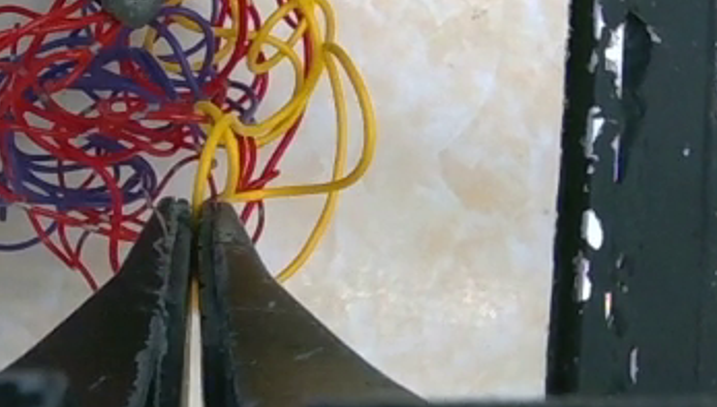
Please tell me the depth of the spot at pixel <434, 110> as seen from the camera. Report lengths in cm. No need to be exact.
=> Its depth is about 30 cm.
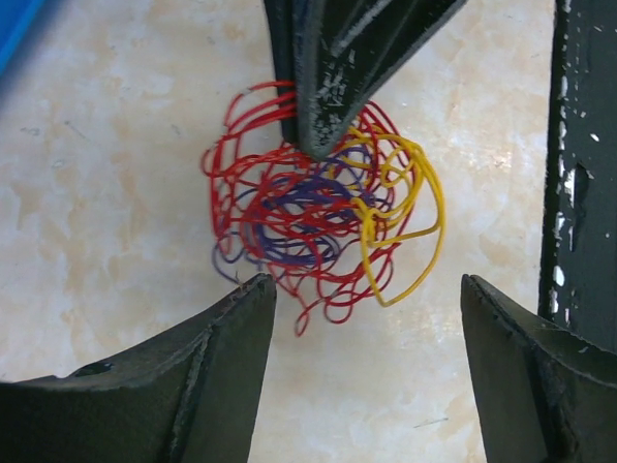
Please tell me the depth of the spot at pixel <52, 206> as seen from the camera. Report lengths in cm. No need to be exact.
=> Its depth is about 27 cm.
